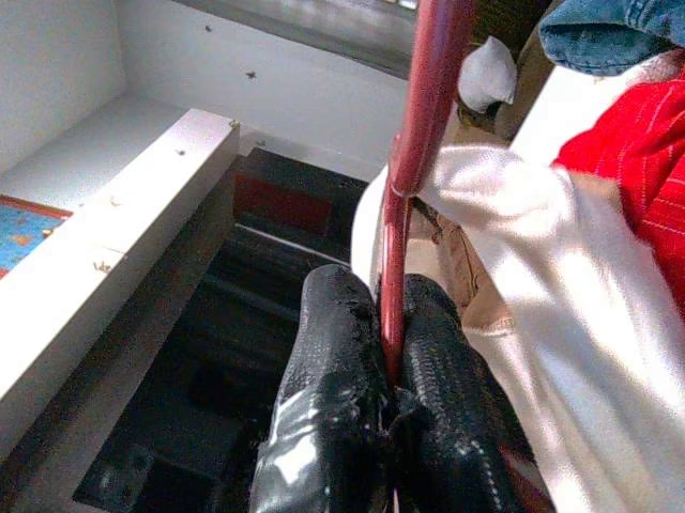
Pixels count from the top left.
Which is at a greater distance from the camera, the spot at (411, 379) or the spot at (612, 119)? Tell me briefly. The spot at (612, 119) lies farther out.
Find the distance between the spot at (397, 363) and the camera. Tell me briefly. 2.7 in from the camera.
How far into the scene is the spot at (607, 278), counting from the camera? Tell me briefly. The spot at (607, 278) sits about 5.4 in away.
Give me the depth of the spot at (316, 331). Tell me briefly. The camera is 2.7 in from the spot at (316, 331).
Is the spot at (375, 364) or is the spot at (610, 195) the farther one from the camera? Tell me briefly. The farther one is the spot at (610, 195).
How far would I have to move to get from the spot at (612, 119) to the spot at (610, 195) in a straight line? Tell me briefly. It comes to 2.7 in.
